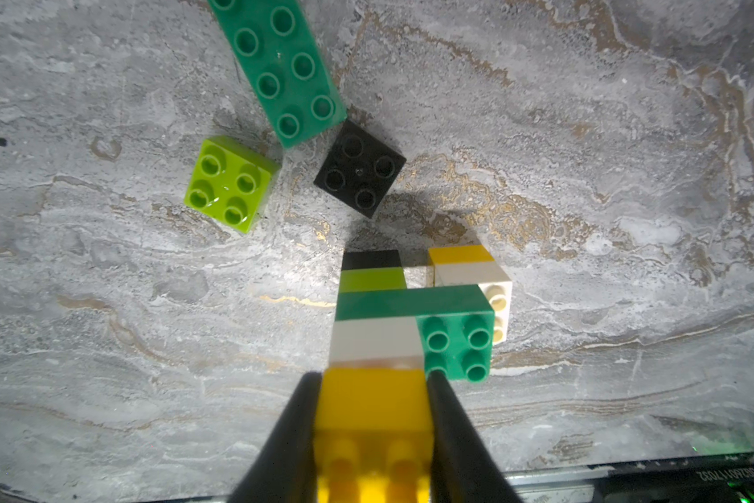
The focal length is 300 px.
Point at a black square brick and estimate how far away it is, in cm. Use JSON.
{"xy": [362, 165], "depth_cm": 13.4}
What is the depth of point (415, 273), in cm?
17.3
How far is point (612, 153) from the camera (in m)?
0.153
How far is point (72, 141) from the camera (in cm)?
14.6
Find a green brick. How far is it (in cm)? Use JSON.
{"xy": [255, 6], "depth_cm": 11.4}
